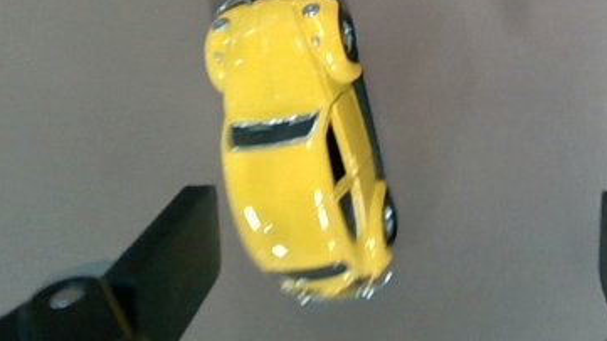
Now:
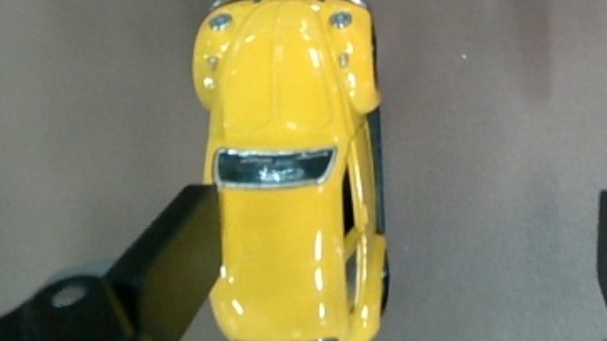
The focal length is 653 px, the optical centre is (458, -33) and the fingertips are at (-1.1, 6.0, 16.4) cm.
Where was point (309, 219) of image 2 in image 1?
[302, 169]
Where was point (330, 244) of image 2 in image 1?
[324, 187]
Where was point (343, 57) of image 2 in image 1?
[315, 40]
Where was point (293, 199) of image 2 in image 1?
[288, 155]
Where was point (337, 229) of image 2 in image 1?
[326, 175]
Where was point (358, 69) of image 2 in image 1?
[331, 48]
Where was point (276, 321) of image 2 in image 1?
[294, 252]
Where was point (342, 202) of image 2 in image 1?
[328, 154]
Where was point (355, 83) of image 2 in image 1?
[332, 59]
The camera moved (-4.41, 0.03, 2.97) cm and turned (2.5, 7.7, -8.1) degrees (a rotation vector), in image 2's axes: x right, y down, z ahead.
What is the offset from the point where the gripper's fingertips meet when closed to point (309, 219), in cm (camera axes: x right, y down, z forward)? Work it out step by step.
Match in image 1: (302, 169)
Lens distortion: small
Corrected for the turn = (302, 169) rotated by (-2.5, -7.7, 8.1) degrees = (172, 179)
Parallax in x = 172 - 309 = -137 px
Pixels from centre = 172 - 458 = -286 px
Depth = (focal length × move right - pixels from centre × move ahead) / parallax = (653 × (-4.41) - (-286) × 2.97) / (-137) = (-2879.73 - (-849.42)) / (-137) = -2030.31 / (-137) = 14.8 cm
Right of the camera = (x - centre x) × depth / focal length = (309 - 458) × 14.8 / 653 = -3.4 cm
Down from the camera = (y - centre y) × depth / focal length = (219 - (-33)) × 14.8 / 653 = 5.7 cm
Offset = (right, down, depth) - fingertips = (-3.4, 5.7, 14.8) - (-1.1, 6.0, 16.4) = (-2.3, -0.3, -1.6) cm
Between the fingers? maybe
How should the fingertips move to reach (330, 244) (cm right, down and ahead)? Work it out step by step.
Match in image 1: (324, 187)
Lens distortion: small
Corrected for the turn = (324, 187) rotated by (-2.5, -7.7, 8.1) degrees = (193, 200)
Parallax in x = 193 - 330 = -137 px
Pixels from centre = 193 - 458 = -265 px
Depth = (focal length × move right - pixels from centre × move ahead) / parallax = (653 × (-4.41) - (-265) × 2.97) / (-137) = (-2879.73 - (-787.05)) / (-137) = -2092.68 / (-137) = 15.3 cm
Right of the camera = (x - centre x) × depth / focal length = (330 - 458) × 15.3 / 653 = -3.0 cm
Down from the camera = (y - centre y) × depth / focal length = (244 - (-33)) × 15.3 / 653 = 6.5 cm
Offset = (right, down, depth) - fingertips = (-3.0, 6.5, 15.3) - (-1.1, 6.0, 16.4) = (-1.9, 0.5, -1.1) cm
Between the fingers? yes
